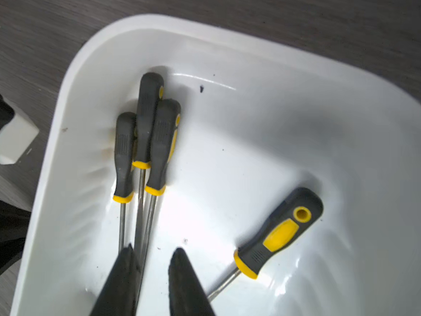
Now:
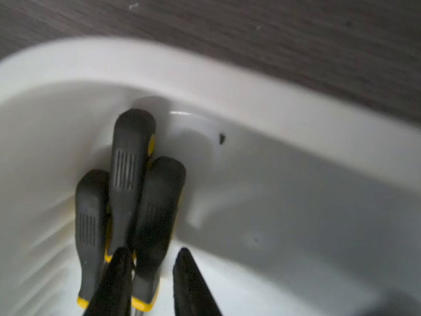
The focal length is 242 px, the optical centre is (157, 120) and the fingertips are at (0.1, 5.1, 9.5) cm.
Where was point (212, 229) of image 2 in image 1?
[197, 147]
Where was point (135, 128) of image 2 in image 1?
[152, 80]
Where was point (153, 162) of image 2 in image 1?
[161, 101]
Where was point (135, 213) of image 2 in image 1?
[151, 132]
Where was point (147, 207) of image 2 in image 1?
[158, 125]
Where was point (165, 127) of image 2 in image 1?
[169, 83]
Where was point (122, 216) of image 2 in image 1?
[142, 133]
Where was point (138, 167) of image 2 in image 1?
[153, 103]
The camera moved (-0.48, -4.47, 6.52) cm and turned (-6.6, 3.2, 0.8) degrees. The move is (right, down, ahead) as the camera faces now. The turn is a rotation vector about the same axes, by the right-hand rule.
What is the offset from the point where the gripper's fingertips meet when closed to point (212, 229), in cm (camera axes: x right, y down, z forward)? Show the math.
In image 1: (197, 147)
Lens distortion: small
Without the rotation = (197, 147) rotated by (6.6, -3.2, -0.8) degrees = (183, 118)
Parallax in y = 118 - 229 = -111 px
Pixels from centre = 118 - 120 = -2 px
Depth = (focal length · move down - pixels from centre · move ahead) / parallax = (242 · (-4.47) - (-2) · 6.52) / (-111) = (-1081.74 - (-13.04)) / (-111) = -1068.7 / (-111) = 9.6 cm
Right of the camera ≈ 2.2 cm
Down from the camera ≈ 4.1 cm
Offset = (right, down, depth) - fingertips = (2.2, 4.1, 9.6) - (0.1, 5.1, 9.5) = (2.1, -1.0, 0.1) cm
Between the fingers? maybe
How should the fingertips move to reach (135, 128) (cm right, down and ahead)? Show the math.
In image 1: (152, 80)
Lens distortion: small
Without the rotation = (152, 80) rotated by (6.6, -3.2, -0.8) degrees = (137, 51)
Parallax in y = 51 - 128 = -77 px
Pixels from centre = 51 - 120 = -69 px
Depth = (focal length · move down - pixels from centre · move ahead) / parallax = (242 · (-4.47) - (-69) · 6.52) / (-77) = (-1081.74 - (-449.88)) / (-77) = -631.86 / (-77) = 8.2 cm
Right of the camera = (x - centre x) · depth / focal length = (135 - 157) · 8.2 / 242 = -0.7 cm
Down from the camera = (y - centre y) · depth / focal length = (128 - 120) · 8.2 / 242 = 0.3 cm
Offset = (right, down, depth) - fingertips = (-0.7, 0.3, 8.2) - (0.1, 5.1, 9.5) = (-0.8, -4.8, -1.3) cm
Between the fingers? no
